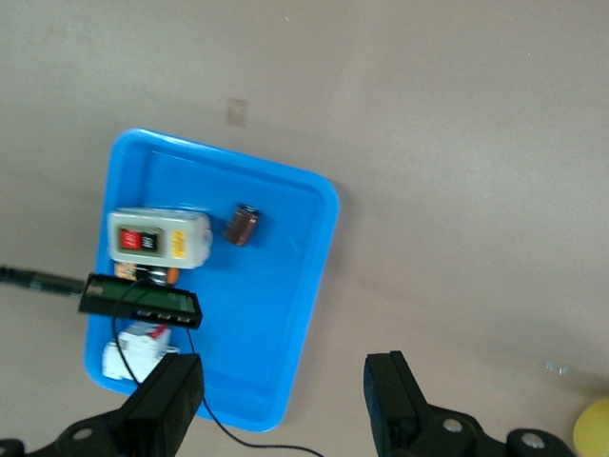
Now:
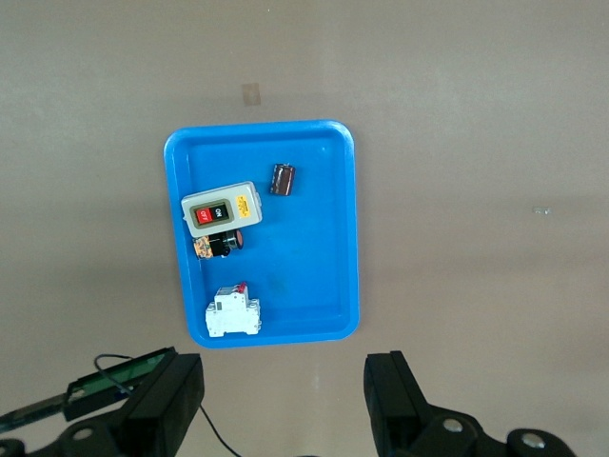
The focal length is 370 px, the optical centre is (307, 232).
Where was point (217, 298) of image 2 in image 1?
[124, 335]
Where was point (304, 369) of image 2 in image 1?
[207, 444]
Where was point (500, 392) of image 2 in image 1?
out of view
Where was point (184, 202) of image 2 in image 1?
[112, 215]
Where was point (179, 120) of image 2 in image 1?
[146, 116]
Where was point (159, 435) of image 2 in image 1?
on the gripper
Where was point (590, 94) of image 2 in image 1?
out of view
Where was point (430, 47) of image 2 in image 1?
[475, 122]
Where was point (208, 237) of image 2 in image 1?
[133, 264]
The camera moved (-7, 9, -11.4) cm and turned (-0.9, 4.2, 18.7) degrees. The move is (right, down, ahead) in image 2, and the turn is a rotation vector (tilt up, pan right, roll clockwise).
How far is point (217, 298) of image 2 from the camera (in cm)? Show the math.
In image 1: (124, 335)
Lens distortion: small
Corrected for the turn = (124, 335) rotated by (0.9, -4.2, -18.7) degrees = (134, 392)
Shift in y = 392 - 298 = 94 px
Pixels from centre = 392 - 232 = 160 px
Depth = (focal length · move down - pixels from centre · move ahead) / shift = (370 · 9 - 160 · (-11.4)) / 94 = (3330 - (-1824)) / 94 = 5154 / 94 = 54.8 cm
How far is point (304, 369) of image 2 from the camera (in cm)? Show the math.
In image 1: (207, 444)
Lens distortion: small
Corrected for the turn = (207, 444) rotated by (0.9, -4.2, -18.7) degrees = (252, 465)
Shift in y = 465 - 369 = 96 px
Pixels from centre = 465 - 232 = 233 px
Depth = (focal length · move down - pixels from centre · move ahead) / shift = (370 · 9 - 233 · (-11.4)) / 96 = (3330 - (-2656.2)) / 96 = 5986.2 / 96 = 62.4 cm
